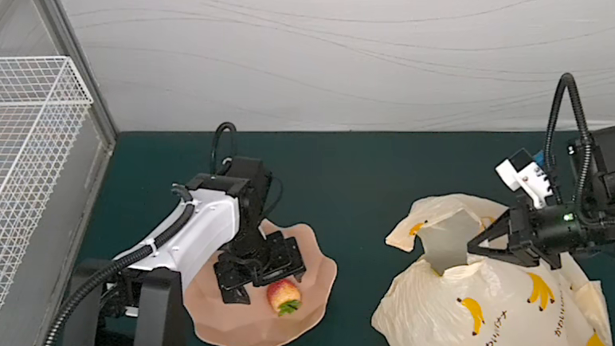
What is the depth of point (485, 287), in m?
0.754
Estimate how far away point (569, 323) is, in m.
0.843
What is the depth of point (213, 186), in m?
0.712
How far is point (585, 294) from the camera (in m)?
0.926
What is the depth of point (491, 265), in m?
0.759
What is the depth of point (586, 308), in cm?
92.0
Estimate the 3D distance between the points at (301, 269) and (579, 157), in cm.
42.2
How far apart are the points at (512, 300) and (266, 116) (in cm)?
69.1
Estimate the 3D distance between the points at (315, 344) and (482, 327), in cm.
27.9
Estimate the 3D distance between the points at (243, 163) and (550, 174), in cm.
41.1
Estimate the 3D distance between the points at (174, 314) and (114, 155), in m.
0.818
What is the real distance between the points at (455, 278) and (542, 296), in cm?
15.2
